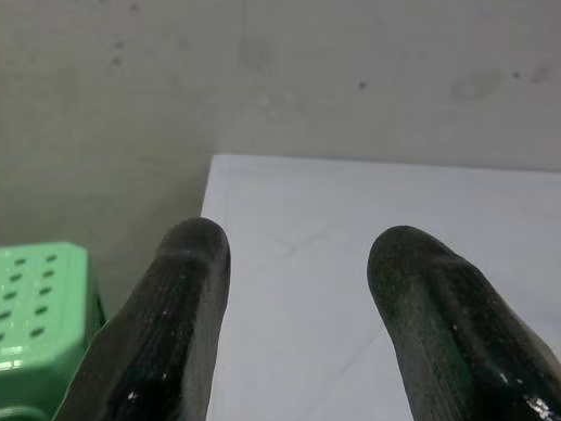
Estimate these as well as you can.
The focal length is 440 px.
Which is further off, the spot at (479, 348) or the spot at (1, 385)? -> The spot at (1, 385) sits farther back.
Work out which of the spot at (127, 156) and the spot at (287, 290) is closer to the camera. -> The spot at (287, 290) is closer.
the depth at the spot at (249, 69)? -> I'd estimate 0.699 m.
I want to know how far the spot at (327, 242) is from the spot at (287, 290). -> 0.103 m
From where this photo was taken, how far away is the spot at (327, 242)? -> It's about 0.447 m away.
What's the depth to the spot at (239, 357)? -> Somewhere near 0.279 m.
